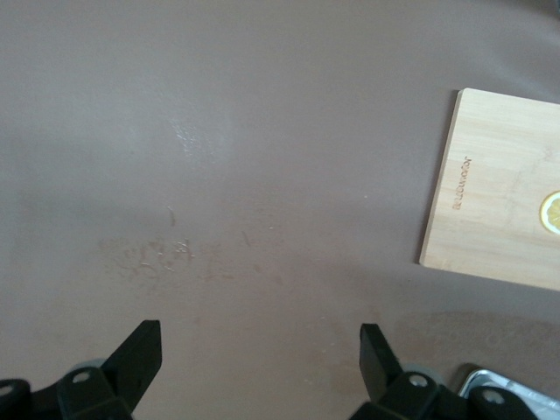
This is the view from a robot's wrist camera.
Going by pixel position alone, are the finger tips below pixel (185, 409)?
No.
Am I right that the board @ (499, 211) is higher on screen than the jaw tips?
Yes.
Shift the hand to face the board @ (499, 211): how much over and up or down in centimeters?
Needs 30.1 centimetres to the right and 4.0 centimetres up to point at the board.
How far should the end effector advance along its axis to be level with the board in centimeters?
Around 29.3 centimetres to go.
